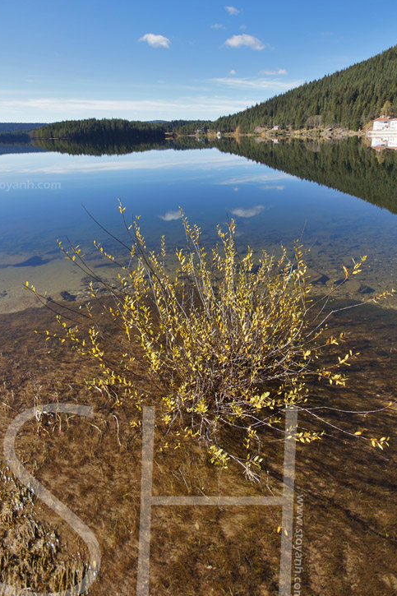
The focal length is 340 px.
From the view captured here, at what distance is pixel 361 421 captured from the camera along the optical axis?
509cm

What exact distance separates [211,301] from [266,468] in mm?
2345

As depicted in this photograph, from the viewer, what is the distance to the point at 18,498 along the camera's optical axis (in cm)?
369

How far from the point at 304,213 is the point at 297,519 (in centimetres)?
2068

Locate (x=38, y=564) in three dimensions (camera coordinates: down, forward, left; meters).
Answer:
(2.40, 3.10, 1.44)

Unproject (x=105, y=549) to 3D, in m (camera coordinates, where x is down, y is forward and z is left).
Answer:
(2.37, 3.24, 0.88)

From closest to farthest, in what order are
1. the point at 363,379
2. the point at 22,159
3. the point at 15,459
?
the point at 15,459 < the point at 363,379 < the point at 22,159

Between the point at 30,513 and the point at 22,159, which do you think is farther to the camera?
the point at 22,159

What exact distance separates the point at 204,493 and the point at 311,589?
51.3 inches

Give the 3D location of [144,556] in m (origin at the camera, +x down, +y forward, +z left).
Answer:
(2.41, 3.21, 0.51)

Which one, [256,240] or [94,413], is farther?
[256,240]

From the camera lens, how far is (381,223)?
19.2 m

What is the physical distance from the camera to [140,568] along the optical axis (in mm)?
3117

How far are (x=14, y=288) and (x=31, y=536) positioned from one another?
33.9 ft

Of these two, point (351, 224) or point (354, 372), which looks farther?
point (351, 224)

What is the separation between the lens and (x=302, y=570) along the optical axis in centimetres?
309

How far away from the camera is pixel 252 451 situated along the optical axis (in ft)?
14.5

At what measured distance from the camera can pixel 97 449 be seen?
448 cm

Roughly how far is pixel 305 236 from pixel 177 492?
50.4ft

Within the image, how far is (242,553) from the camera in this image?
321cm

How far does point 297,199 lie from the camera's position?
26.0 m

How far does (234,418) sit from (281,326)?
6.13 ft

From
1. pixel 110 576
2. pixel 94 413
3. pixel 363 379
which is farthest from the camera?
pixel 363 379
